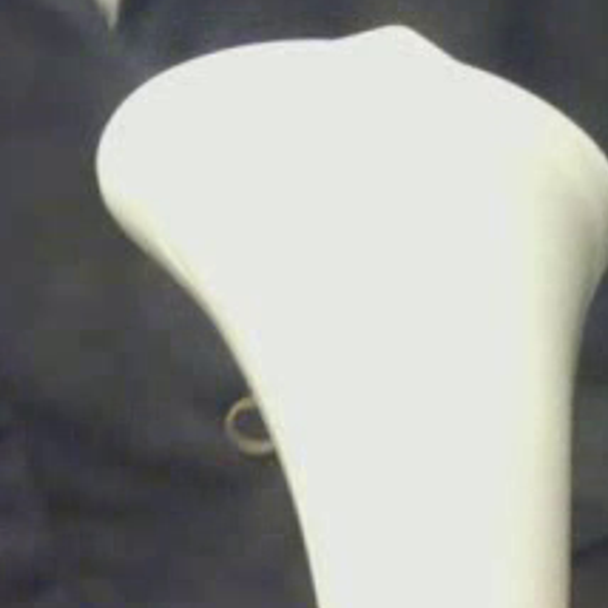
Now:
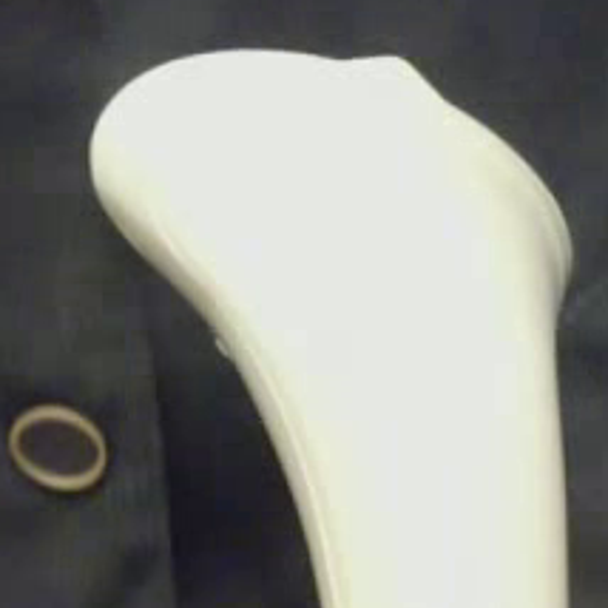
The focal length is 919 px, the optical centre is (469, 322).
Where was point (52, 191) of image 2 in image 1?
hidden
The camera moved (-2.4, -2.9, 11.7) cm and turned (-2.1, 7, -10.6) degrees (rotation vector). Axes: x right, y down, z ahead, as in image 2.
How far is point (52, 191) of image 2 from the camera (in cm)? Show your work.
Same point in image 1: hidden, so can't triangulate
Estimated depth: about 18.5 cm
